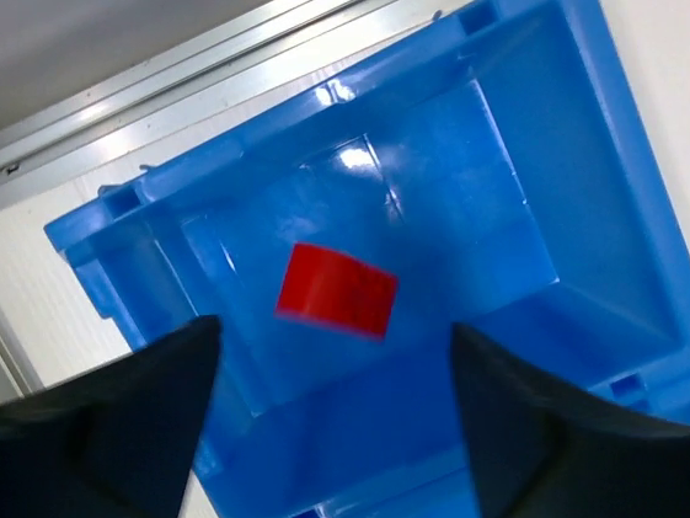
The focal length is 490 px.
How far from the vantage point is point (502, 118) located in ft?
0.833

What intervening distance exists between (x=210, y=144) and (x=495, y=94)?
0.504 ft

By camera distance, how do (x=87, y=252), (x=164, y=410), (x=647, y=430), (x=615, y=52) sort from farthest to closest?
(x=87, y=252), (x=615, y=52), (x=164, y=410), (x=647, y=430)

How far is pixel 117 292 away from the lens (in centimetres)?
23.6

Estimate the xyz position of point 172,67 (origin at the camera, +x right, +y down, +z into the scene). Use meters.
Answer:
(-0.102, -0.113, 0.290)

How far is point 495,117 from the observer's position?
0.261 meters

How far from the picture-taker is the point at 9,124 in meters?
0.298

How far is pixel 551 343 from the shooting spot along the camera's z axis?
0.223m

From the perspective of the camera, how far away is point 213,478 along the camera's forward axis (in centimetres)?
24.4

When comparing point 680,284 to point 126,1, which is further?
point 126,1

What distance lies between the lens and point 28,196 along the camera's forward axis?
0.946ft

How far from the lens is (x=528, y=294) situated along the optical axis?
27.9 cm

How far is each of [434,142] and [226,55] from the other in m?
0.131

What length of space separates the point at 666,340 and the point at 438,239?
127mm

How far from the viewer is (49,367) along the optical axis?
304 mm

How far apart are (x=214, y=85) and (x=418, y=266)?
160mm

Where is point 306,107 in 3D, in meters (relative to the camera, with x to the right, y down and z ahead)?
(-0.013, -0.050, 0.164)

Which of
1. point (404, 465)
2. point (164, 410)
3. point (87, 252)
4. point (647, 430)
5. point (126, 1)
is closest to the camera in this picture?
point (647, 430)

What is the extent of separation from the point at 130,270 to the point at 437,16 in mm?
214

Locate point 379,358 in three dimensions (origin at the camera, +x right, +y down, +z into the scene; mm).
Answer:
(21, 60, 289)

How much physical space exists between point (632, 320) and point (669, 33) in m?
0.166

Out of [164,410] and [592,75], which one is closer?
[164,410]

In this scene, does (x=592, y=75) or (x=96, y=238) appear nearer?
(x=592, y=75)
